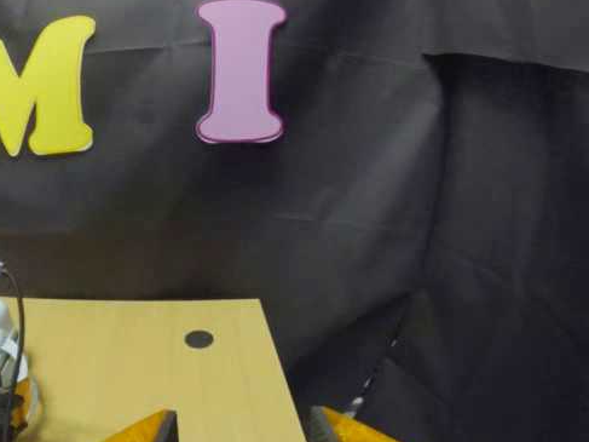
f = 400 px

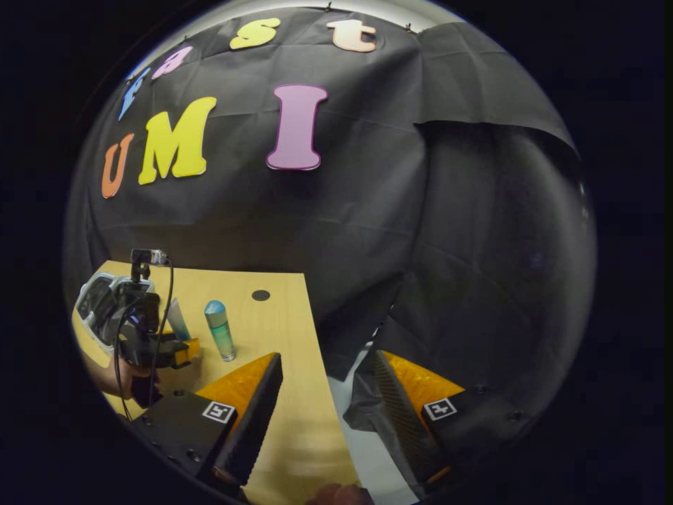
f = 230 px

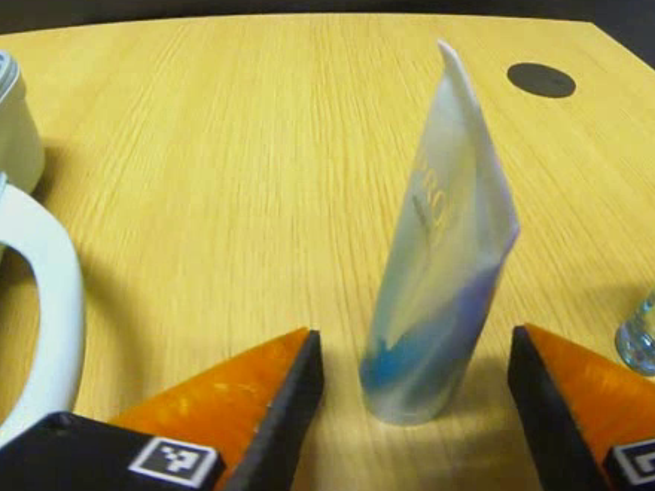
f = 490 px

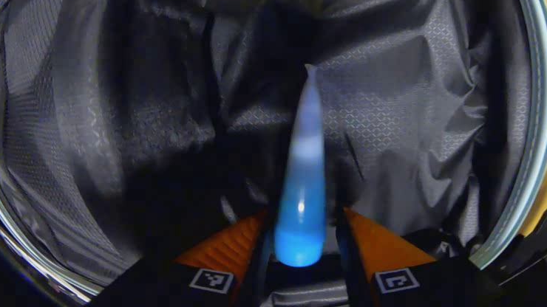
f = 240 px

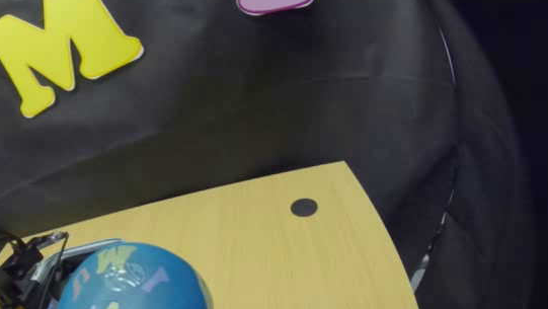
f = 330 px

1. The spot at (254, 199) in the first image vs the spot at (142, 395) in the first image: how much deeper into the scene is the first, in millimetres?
290 millimetres
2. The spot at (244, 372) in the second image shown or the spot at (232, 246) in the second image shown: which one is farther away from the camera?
the spot at (232, 246) in the second image shown
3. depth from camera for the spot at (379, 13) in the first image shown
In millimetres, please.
778 millimetres
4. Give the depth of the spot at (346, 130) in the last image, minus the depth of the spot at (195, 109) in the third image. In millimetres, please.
559 millimetres
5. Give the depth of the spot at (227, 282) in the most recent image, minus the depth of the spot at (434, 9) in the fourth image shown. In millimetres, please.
412 millimetres
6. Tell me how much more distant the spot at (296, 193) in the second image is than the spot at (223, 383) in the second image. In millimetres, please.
644 millimetres
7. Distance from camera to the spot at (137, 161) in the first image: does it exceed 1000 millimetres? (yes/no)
no
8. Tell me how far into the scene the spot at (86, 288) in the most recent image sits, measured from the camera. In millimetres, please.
58 millimetres
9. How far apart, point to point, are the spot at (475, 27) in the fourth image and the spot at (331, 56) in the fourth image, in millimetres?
122 millimetres
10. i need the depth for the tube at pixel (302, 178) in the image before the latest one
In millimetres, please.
117 millimetres
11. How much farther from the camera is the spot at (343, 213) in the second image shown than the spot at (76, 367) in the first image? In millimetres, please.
215 millimetres
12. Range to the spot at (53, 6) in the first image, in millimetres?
612 millimetres
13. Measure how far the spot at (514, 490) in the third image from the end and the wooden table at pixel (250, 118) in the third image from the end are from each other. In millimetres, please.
245 millimetres
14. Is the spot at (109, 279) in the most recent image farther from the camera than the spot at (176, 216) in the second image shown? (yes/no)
no
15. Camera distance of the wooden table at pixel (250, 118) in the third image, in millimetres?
264 millimetres
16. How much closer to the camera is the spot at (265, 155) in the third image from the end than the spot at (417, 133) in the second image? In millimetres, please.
488 millimetres
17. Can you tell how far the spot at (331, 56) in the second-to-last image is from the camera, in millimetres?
120 millimetres
